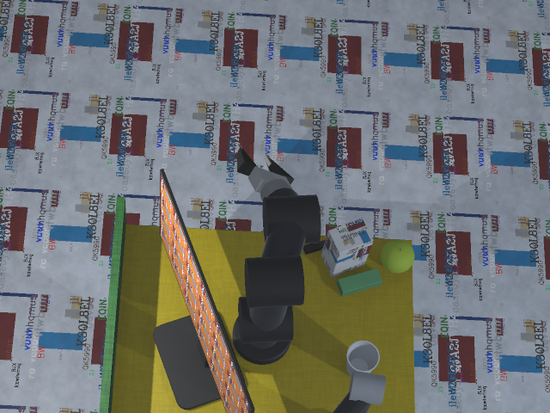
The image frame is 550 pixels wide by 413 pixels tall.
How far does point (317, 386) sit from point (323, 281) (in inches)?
10.63

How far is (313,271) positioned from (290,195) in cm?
36.9

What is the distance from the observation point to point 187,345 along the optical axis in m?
3.245

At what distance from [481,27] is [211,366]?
2.119m

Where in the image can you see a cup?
[362,357]

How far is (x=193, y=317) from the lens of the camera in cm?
307.8

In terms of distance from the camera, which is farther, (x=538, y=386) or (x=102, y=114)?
(x=102, y=114)

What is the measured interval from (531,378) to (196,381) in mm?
1389

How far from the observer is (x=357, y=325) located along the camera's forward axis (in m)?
3.311

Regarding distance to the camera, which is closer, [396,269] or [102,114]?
[396,269]

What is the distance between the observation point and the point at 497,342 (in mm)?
4227

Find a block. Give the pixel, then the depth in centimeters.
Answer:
(359, 282), 332.7 centimeters

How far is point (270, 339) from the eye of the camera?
3134mm

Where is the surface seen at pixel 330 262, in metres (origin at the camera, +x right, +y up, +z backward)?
(0.136, -0.138, -3.320)

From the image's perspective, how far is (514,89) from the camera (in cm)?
460.9

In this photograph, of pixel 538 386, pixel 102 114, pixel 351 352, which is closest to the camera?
pixel 351 352

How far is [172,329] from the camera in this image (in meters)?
3.259

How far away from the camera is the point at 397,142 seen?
449.0 cm

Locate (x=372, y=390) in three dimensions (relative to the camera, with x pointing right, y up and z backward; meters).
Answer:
(0.201, -0.378, -2.786)
